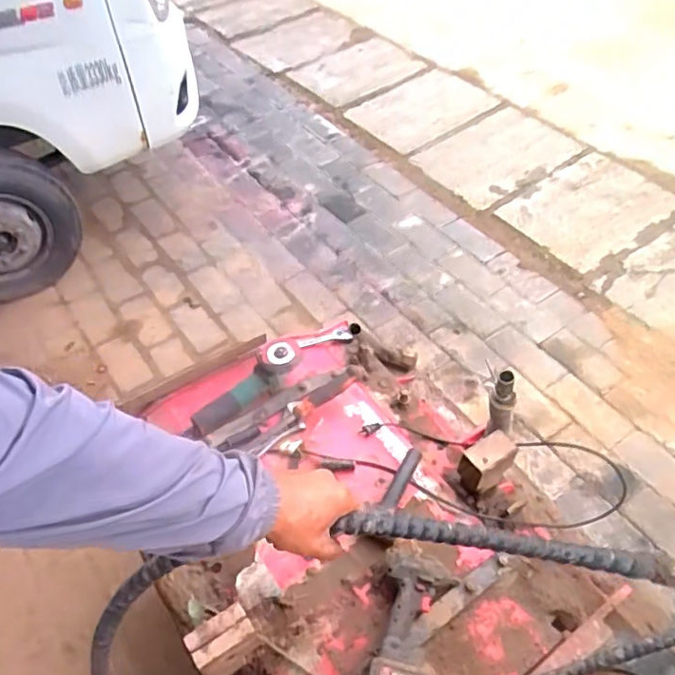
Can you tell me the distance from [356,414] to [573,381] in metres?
1.244

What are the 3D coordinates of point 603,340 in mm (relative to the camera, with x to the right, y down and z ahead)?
(1127, 14, 2430)

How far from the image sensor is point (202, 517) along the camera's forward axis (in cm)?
45.4

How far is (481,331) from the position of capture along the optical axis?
246.5 cm

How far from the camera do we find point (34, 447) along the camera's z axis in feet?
1.063

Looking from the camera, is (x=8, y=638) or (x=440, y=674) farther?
(x=8, y=638)

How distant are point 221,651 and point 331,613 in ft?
0.734

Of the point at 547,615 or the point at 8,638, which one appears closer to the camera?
the point at 547,615

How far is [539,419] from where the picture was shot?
2.135m

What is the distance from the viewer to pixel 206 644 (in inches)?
37.23

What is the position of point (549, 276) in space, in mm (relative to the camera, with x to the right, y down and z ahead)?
(1002, -290, 2728)

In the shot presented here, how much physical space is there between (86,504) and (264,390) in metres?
0.977

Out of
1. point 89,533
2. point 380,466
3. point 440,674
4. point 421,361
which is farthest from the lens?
point 421,361

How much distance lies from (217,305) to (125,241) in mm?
675

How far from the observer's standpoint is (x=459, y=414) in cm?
212.0

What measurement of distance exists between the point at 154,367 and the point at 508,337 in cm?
144.2

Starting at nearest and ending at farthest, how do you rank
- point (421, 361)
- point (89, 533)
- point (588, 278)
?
point (89, 533) → point (421, 361) → point (588, 278)

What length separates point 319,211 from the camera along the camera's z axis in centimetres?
290.9

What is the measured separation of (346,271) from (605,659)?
1978 mm

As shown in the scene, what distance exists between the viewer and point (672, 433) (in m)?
2.129

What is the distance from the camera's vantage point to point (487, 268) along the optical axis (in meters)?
2.729

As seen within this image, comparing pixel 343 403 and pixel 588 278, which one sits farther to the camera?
pixel 588 278

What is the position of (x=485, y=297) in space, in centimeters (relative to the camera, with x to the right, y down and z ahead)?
(66.3, -18.0, 258.1)
